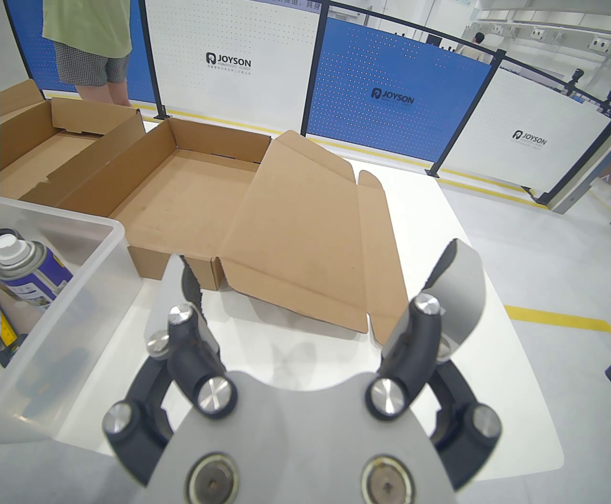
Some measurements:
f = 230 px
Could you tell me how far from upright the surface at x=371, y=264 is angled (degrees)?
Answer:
87 deg.
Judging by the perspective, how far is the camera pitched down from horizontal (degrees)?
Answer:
50 deg.
